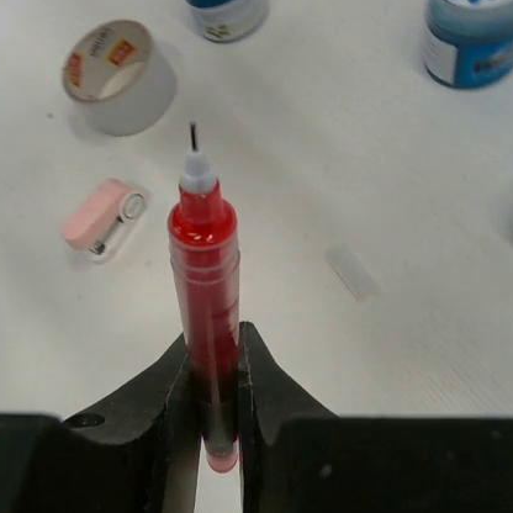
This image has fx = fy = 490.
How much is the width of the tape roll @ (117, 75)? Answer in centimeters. 8.0 cm
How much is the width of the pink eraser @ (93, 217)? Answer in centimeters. 2.6 cm
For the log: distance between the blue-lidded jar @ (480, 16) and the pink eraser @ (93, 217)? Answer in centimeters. 28.1 cm
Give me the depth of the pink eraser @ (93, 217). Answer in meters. 0.354 m
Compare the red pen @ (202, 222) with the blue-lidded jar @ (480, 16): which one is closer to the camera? the red pen
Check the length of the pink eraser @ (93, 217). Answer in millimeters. 62 mm
